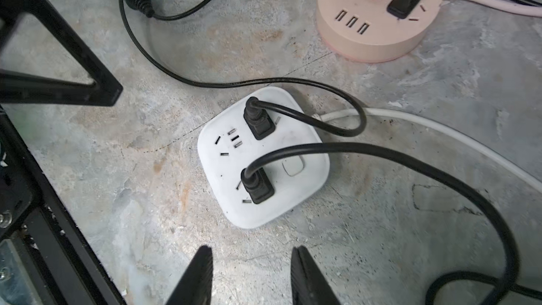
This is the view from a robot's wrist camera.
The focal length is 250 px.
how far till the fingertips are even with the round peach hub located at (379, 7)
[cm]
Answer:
18.7 cm
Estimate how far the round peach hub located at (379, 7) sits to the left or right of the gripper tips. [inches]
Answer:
4.7 in to the right
